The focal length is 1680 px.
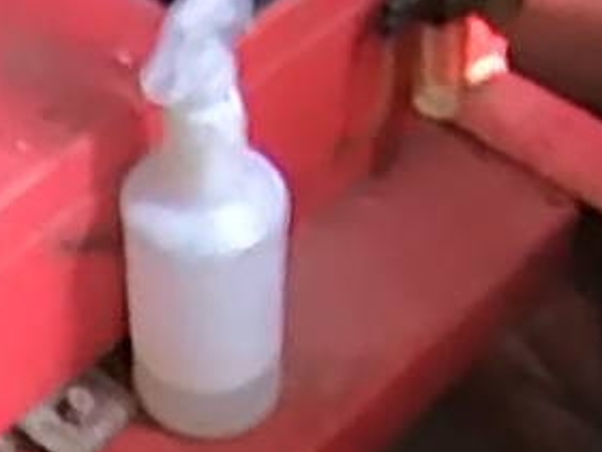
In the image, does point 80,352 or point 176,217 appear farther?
point 80,352

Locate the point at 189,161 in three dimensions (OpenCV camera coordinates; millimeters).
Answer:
(-57, -33, 854)

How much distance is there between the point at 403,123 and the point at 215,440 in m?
0.265

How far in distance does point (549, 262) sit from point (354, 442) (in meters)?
0.189

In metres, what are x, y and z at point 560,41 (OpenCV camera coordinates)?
(0.213, -0.152, 1.397)

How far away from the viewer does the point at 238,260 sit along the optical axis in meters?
0.870

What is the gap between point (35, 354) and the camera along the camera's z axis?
3.061 ft

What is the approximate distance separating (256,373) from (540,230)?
0.859 ft

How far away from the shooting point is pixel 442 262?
1.078m

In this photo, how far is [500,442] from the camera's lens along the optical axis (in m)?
1.089

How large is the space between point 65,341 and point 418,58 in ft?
0.950

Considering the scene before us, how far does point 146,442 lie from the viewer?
969 millimetres

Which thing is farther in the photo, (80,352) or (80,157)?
(80,352)

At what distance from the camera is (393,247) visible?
1.077 m

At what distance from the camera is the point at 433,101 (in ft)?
3.557

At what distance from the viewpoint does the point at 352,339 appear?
1.027 metres

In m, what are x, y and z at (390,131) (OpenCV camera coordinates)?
(0.058, -0.061, 1.099)

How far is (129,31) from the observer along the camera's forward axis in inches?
36.17

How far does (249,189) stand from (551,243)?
313mm
